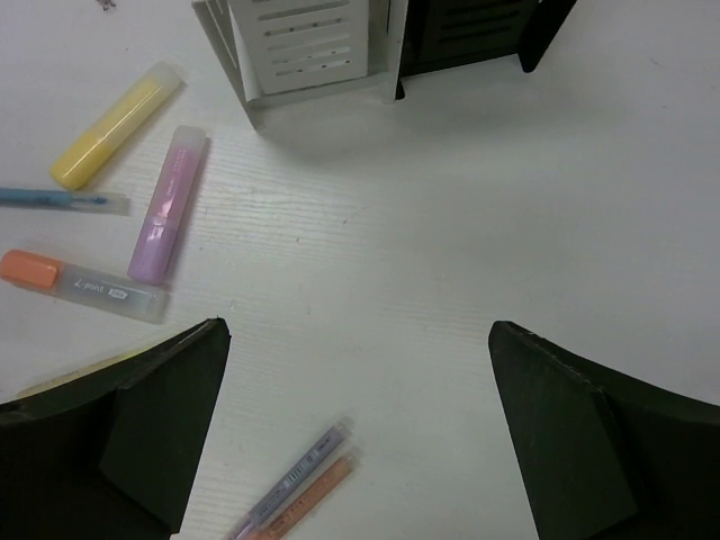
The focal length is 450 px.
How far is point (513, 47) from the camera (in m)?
0.321
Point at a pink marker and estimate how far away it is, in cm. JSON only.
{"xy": [153, 248], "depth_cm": 30.2}
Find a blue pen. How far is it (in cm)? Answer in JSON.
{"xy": [101, 203], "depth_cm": 32.1}
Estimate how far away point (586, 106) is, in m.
0.328
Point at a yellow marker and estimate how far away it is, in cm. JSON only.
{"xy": [73, 169], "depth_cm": 31.3}
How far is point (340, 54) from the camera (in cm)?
28.1
